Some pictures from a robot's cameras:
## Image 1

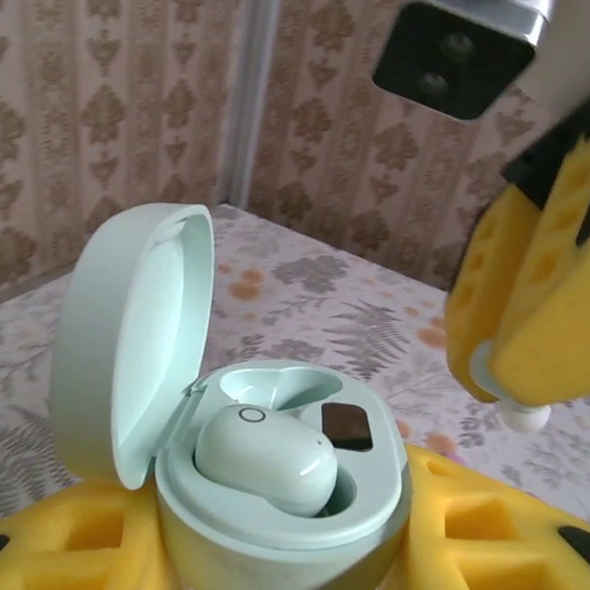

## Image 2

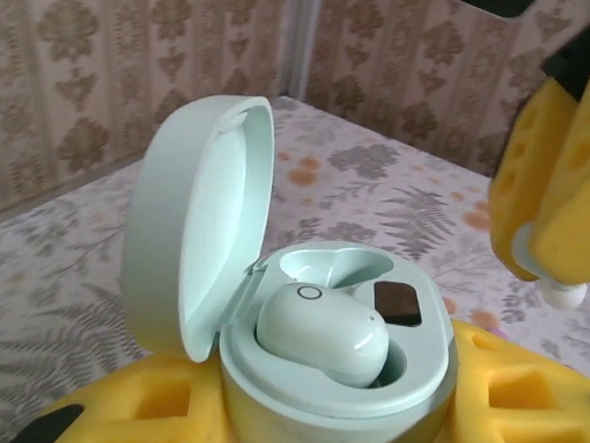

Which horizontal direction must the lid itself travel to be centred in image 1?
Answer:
right
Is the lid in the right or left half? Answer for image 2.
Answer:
left
